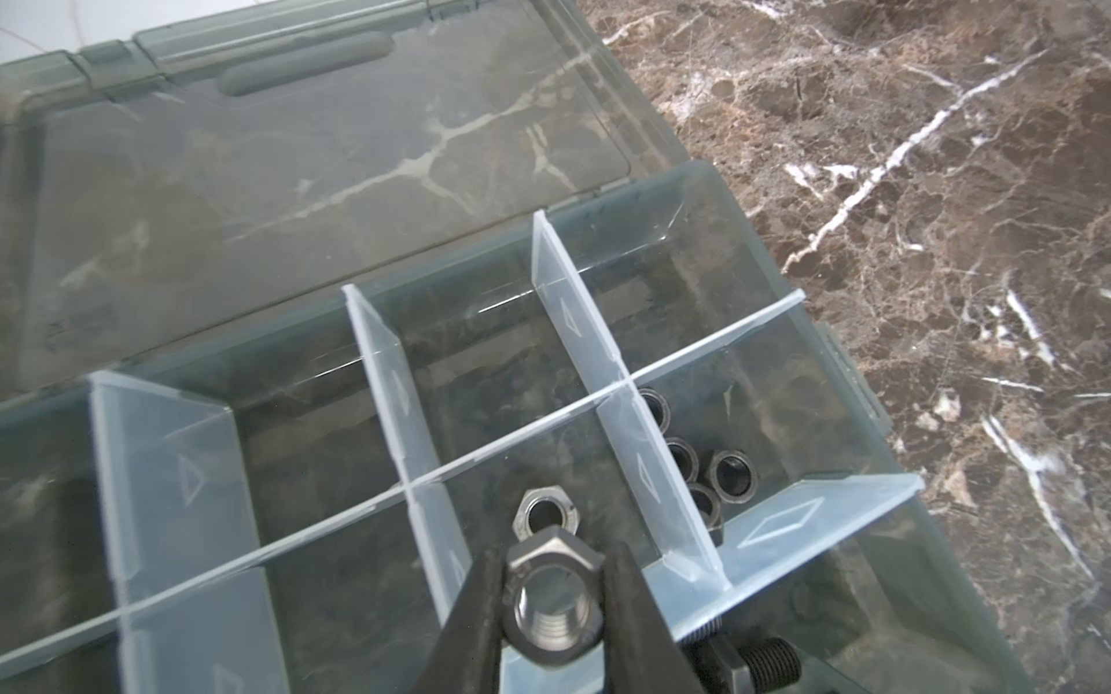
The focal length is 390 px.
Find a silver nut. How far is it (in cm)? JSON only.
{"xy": [545, 502], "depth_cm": 15.3}
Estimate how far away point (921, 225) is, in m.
0.220
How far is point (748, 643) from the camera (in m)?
0.151
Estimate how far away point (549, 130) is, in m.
0.222
